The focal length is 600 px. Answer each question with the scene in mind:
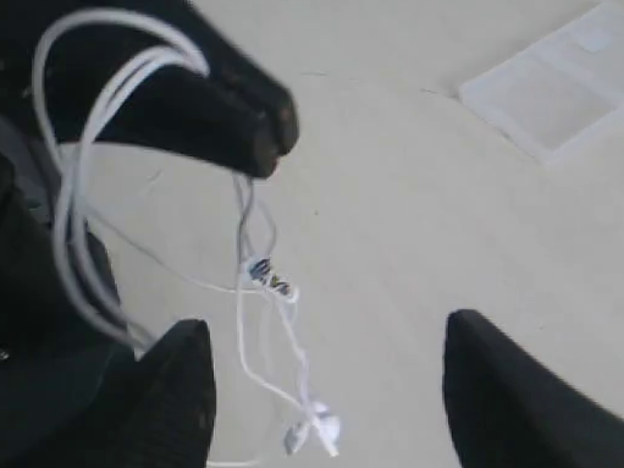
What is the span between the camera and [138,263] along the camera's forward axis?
1.745ft

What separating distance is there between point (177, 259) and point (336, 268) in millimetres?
141

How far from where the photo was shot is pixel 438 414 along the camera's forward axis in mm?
411

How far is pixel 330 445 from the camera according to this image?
41.4 cm

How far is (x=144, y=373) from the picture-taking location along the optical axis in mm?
96

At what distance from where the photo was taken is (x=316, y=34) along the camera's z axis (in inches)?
25.94

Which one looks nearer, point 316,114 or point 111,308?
point 111,308

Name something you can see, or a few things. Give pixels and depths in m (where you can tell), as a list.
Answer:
- earbuds (314,422): 0.424 m
- clear case (576,75)

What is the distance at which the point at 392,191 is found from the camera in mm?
520

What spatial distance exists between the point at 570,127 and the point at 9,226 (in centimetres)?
45.0

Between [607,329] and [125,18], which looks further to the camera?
[607,329]

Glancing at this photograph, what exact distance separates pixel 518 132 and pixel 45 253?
0.40 m

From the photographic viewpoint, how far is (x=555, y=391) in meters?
0.09

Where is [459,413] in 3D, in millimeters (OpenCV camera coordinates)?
(27, 32, 112)

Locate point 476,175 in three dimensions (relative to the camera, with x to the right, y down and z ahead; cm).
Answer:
(14.1, -5.0, 51.1)

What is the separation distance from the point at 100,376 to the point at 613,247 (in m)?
0.39

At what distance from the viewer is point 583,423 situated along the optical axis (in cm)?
7.9

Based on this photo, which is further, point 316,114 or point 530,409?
point 316,114
